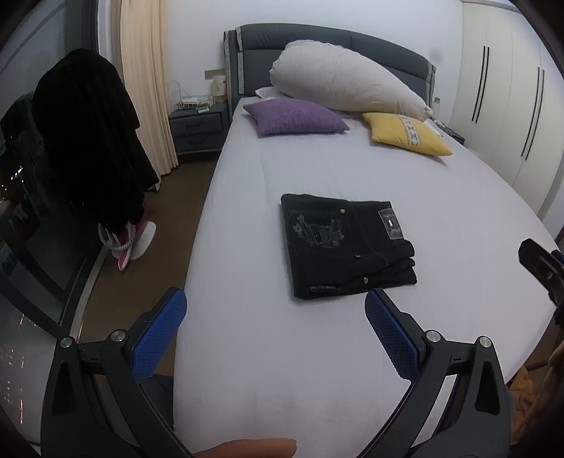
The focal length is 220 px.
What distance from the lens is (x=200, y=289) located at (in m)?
0.313

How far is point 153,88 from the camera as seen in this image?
1.105 m

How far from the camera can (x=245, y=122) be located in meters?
0.947

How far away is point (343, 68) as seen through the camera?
970 mm

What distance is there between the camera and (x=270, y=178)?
56.3 centimetres

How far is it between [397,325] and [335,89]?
4.348 ft

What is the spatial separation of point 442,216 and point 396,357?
58.1 centimetres

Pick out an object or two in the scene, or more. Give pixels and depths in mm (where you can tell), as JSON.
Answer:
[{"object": "bed", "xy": [317, 370], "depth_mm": 229}, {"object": "black pants", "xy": [347, 246]}]

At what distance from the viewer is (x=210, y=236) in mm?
399

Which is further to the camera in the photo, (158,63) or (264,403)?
(158,63)

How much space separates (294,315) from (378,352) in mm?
134

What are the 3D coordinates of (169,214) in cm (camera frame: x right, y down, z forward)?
(-73.5, -9.9, 134.8)

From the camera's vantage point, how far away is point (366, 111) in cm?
111.4

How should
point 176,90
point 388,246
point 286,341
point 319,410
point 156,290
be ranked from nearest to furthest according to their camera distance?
point 319,410, point 286,341, point 388,246, point 156,290, point 176,90

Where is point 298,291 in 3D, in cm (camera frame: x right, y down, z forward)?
(3.1, 9.1, 30.3)

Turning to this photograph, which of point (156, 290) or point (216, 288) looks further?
point (156, 290)

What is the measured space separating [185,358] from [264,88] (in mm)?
1689

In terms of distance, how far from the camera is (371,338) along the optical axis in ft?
0.838
